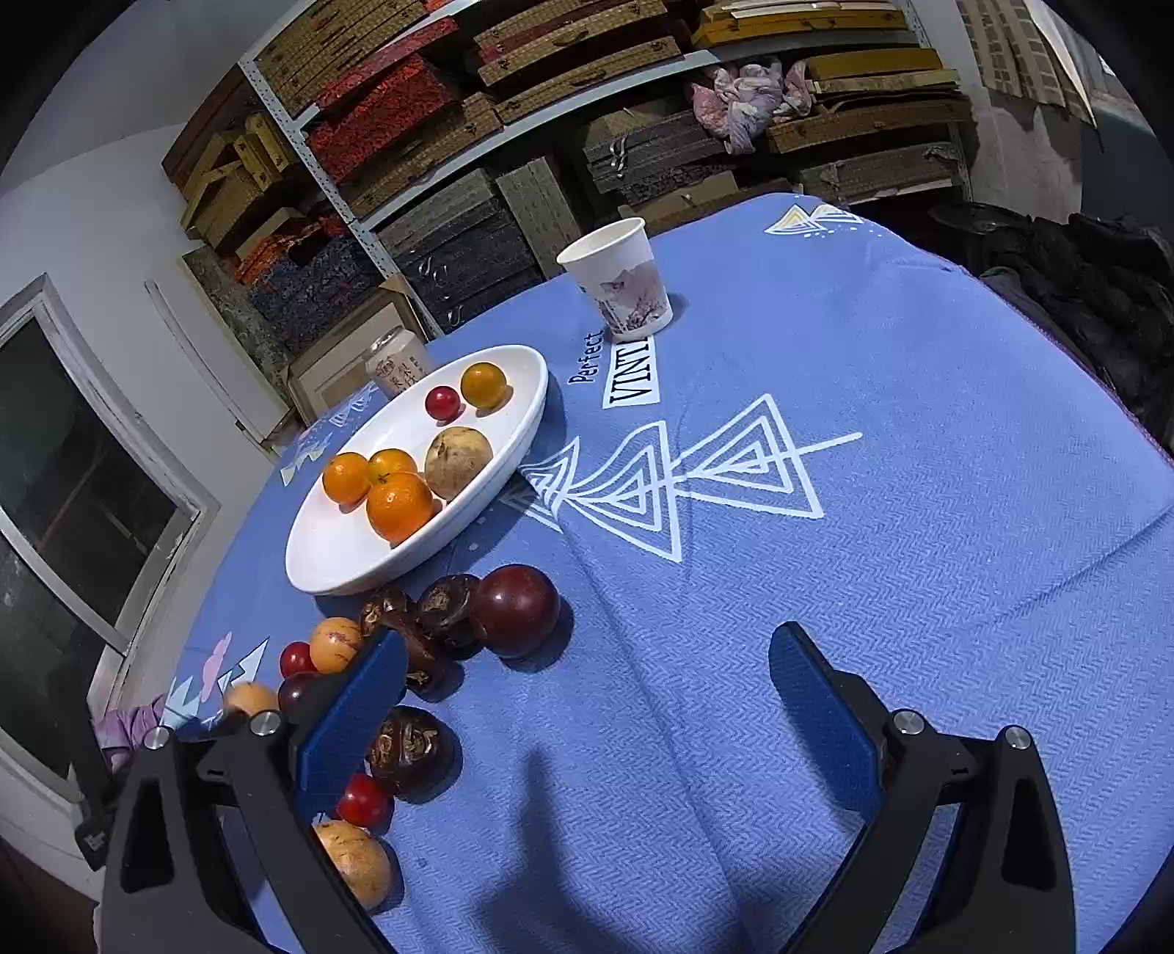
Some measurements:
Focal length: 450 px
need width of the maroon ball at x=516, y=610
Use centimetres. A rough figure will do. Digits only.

4

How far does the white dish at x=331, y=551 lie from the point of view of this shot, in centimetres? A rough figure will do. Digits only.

32

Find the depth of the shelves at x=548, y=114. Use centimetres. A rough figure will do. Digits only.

88

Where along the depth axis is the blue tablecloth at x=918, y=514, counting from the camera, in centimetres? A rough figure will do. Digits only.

14

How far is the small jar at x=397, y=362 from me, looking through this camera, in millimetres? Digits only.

406

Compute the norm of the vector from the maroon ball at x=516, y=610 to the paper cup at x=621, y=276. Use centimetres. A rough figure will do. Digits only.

25

